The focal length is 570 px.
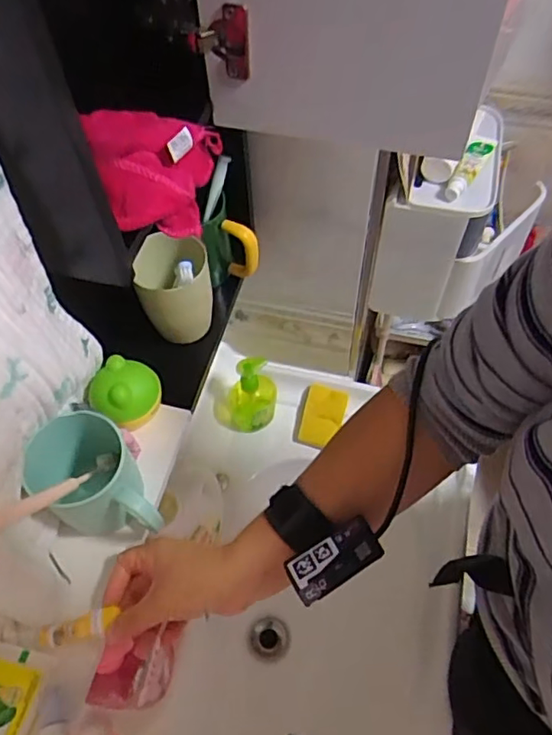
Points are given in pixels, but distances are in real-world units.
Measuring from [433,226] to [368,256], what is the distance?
3.81 inches

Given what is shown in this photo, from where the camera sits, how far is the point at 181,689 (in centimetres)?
84.3

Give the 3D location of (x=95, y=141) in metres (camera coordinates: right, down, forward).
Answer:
(-0.138, -0.173, 0.438)

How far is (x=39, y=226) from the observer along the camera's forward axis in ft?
1.399

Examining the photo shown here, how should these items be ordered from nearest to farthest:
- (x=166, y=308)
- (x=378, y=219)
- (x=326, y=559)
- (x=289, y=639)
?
(x=326, y=559)
(x=166, y=308)
(x=378, y=219)
(x=289, y=639)

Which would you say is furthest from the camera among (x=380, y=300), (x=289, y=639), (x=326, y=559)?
(x=289, y=639)

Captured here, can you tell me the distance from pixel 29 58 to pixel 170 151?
12.5 centimetres

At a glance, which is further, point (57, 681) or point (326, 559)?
point (57, 681)

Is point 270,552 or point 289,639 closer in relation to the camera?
point 270,552

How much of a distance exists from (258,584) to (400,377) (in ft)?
0.643

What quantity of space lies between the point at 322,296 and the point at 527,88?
2.111 ft

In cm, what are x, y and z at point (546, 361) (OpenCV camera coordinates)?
(15.6, -0.3, 33.2)

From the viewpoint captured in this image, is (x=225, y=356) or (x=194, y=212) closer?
(x=194, y=212)

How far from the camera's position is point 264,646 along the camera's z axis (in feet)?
2.941

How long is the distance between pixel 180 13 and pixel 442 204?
0.346 metres

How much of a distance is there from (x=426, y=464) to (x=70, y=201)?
0.340m

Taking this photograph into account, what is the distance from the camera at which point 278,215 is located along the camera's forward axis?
0.723 metres

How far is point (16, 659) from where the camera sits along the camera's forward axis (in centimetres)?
47.0

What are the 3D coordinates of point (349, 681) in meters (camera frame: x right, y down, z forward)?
(0.112, 0.476, 0.868)

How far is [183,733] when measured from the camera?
2.655 feet

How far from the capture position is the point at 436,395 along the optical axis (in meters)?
0.416

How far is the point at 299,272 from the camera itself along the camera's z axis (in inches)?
31.55

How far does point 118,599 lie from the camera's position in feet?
1.573
